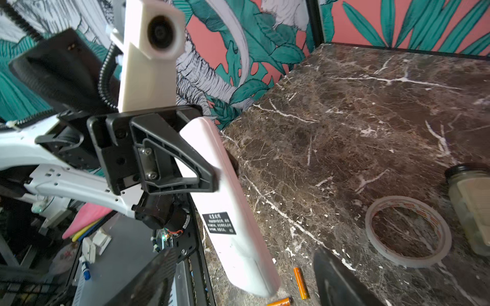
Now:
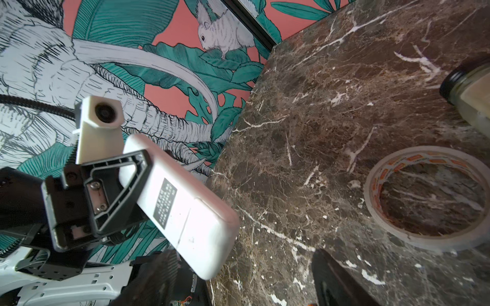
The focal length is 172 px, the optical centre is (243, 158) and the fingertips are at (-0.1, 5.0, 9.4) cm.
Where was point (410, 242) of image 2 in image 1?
[383, 253]
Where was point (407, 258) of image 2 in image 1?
[375, 261]
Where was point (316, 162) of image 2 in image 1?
[332, 173]
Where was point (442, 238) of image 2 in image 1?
[402, 257]
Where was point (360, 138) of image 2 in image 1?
[374, 172]
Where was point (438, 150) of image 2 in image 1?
[427, 207]
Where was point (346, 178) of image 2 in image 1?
[352, 196]
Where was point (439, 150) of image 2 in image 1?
[427, 208]
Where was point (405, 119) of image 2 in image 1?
[411, 175]
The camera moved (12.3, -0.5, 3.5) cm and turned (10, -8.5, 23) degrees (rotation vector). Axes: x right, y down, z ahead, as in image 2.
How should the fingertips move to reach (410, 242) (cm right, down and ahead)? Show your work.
In image 1: (383, 253)
Lens distortion: small
With the camera's turn undone = (383, 253) rotated by (-10, 8.5, -23) degrees = (492, 228)
Parallax in x = 492 - 410 = 82 px
Pixels from centre = 492 - 243 = 249 px
Depth = (focal length * move right - pixels from centre * move ahead) / parallax = (172 * 12.3 - 249 * 3.5) / 82 = (2115.6 - 871.5) / 82 = 1244.1 / 82 = 15.2 cm
Right of the camera ≈ 14.9 cm
Down from the camera ≈ 6.9 cm
Offset = (right, down, depth) - fingertips = (14.9, 6.9, 15.2) - (-0.1, 5.0, 9.4) = (15.0, 1.9, 5.8) cm
Would the fingertips close on that exact spot? no
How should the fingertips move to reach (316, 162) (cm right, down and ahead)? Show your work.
In image 1: (332, 173)
Lens distortion: small
With the camera's turn undone = (332, 173) rotated by (-10, 8.5, -23) degrees = (373, 160)
Parallax in x = 373 - 316 = 57 px
Pixels from centre = 373 - 243 = 130 px
Depth = (focal length * move right - pixels from centre * move ahead) / parallax = (172 * 12.3 - 130 * 3.5) / 57 = (2115.6 - 455) / 57 = 1660.6 / 57 = 29.1 cm
Right of the camera = (x - centre x) * depth / focal length = (316 - 243) * 29.1 / 172 = 12.4 cm
Down from the camera = (y - centre y) * depth / focal length = (162 - 158) * 29.1 / 172 = 0.7 cm
Offset = (right, down, depth) - fingertips = (12.4, 0.7, 29.1) - (-0.1, 5.0, 9.4) = (12.5, -4.3, 19.7) cm
Would the fingertips close on that exact spot? no
